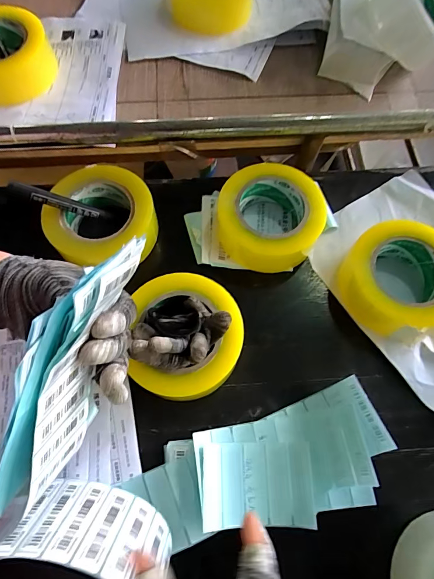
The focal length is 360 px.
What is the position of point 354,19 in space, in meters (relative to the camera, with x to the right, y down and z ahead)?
(0.170, -0.332, 0.439)

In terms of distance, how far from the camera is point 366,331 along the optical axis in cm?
39.4

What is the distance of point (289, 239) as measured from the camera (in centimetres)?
38.7

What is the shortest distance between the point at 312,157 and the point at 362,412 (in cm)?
31.7

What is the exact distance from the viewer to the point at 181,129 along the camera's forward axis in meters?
0.411

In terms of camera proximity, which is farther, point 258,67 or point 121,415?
point 258,67

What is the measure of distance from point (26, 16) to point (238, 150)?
306mm

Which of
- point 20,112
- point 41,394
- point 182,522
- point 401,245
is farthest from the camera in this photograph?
point 20,112

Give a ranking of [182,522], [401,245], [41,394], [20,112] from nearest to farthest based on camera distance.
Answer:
[41,394], [182,522], [401,245], [20,112]

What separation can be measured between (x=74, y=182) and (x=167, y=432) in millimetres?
296

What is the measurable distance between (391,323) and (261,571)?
0.253m

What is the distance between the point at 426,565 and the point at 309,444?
121 mm

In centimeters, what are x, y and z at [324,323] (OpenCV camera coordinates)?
(12.0, 3.8, 40.0)

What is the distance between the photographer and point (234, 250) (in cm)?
41.6

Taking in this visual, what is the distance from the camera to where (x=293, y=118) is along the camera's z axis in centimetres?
40.9

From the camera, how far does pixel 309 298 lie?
410mm

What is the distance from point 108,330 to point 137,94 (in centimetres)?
36.5

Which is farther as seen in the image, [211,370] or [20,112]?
[20,112]

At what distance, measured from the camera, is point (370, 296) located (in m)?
0.370

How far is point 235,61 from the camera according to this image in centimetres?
47.8

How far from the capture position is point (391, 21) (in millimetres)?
415

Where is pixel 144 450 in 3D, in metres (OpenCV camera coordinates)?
(-0.072, 0.159, 0.354)

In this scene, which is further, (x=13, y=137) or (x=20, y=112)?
(x=20, y=112)
